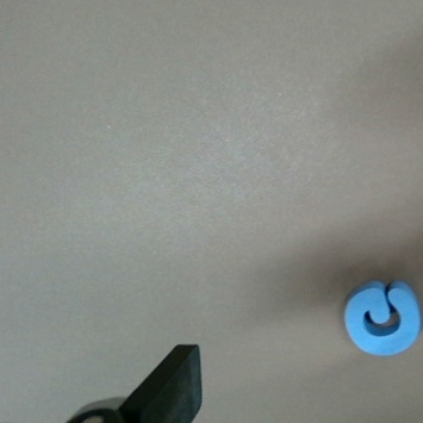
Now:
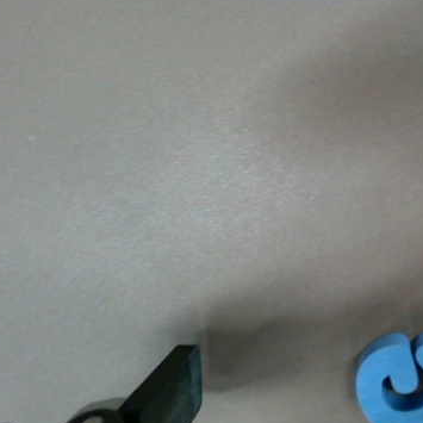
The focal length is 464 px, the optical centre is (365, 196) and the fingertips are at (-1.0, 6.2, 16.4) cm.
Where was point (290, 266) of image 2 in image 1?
[293, 227]
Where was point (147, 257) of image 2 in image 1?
[188, 217]
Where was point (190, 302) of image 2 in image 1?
[218, 251]
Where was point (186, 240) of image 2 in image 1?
[217, 205]
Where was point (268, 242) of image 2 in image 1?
[277, 210]
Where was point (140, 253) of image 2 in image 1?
[183, 213]
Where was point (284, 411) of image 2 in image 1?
[289, 334]
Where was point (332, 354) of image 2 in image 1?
[327, 293]
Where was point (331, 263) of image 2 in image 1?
[323, 227]
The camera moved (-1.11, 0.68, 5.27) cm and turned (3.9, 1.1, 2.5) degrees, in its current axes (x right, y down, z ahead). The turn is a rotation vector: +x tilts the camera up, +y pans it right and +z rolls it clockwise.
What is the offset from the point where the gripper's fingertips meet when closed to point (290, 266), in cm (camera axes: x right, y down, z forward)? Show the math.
In image 1: (293, 227)
Lens distortion: small
With the camera's turn undone = (293, 227) rotated by (-3.9, -1.1, -2.5) degrees = (285, 262)
Parallax in x = 285 − 290 = -5 px, too small to triangulate
Depth ≈ 14.6 cm
Right of the camera = (x − centre x) × depth ÷ focal length = (290 − 365) × 14.6 ÷ 464 = -2.4 cm
Down from the camera = (y − centre y) × depth ÷ focal length = (266 − 196) × 14.6 ÷ 464 = 2.2 cm
Offset = (right, down, depth) − fingertips = (-2.4, 2.2, 14.6) − (-1.0, 6.2, 16.4) = (-1.4, -4.0, -1.8) cm
Between the fingers? no
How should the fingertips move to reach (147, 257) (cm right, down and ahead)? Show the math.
In image 1: (188, 217)
Lens distortion: small
With the camera's turn undone = (188, 217) rotated by (-3.9, -1.1, -2.5) degrees = (178, 257)
Parallax in x = 178 − 147 = 31 px
Pixels from centre = 178 − 365 = -187 px
Depth = (focal length × move right − pixels from centre × move ahead) ÷ parallax = (464 × (-1.11) − (-187) × 5.27) ÷ 31 = (-515.04 − (-985.49)) ÷ 31 = 470.45 ÷ 31 = 15.2 cm
Right of the camera = (x − centre x) × depth ÷ focal length = (147 − 365) × 15.2 ÷ 464 = -7.1 cm
Down from the camera = (y − centre y) × depth ÷ focal length = (257 − 196) × 15.2 ÷ 464 = 2.0 cm
Offset = (right, down, depth) − fingertips = (-7.1, 2.0, 15.2) − (-1.0, 6.2, 16.4) = (-6.1, -4.2, -1.2) cm
Between the fingers? no
